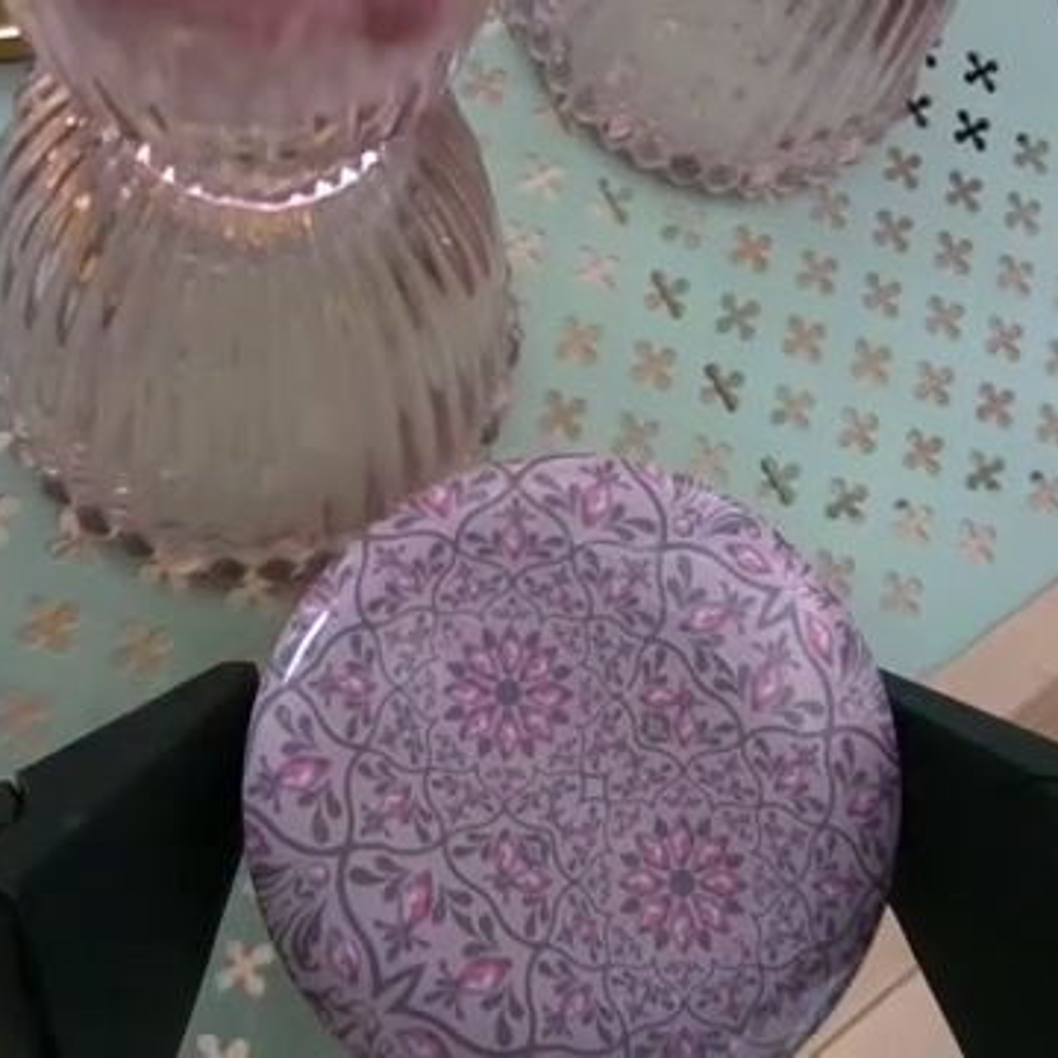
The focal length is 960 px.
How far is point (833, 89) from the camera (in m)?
0.130
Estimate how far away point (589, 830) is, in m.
0.080
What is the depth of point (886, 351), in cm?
14.4
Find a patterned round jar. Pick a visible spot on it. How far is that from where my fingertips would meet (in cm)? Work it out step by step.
Where the fingertips would meet: at (551, 704), depth ≈ 11.0 cm
Patterned round jar: at (577, 759), depth ≈ 8.1 cm
Forward = object depth - fingertip depth = 8.1 - 11.0 = -2.9 cm
Right of the fingertips ≈ 0.0 cm
Down from the fingertips ≈ 0.0 cm
Total distance = sqrt(forward^2 + right^2 + down^2) = sqrt((-2.9)^2 + 0.0^2 + 0.0^2) = 2.9 cm
